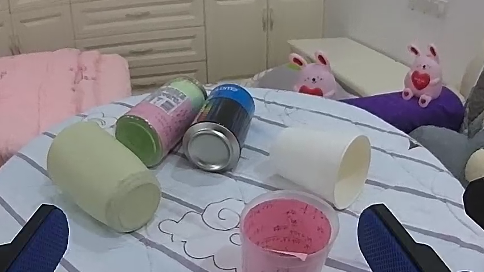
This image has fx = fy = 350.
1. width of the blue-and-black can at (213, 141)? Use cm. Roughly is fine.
6cm
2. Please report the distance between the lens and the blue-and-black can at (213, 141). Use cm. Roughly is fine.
37cm
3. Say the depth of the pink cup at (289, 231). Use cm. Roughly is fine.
25cm
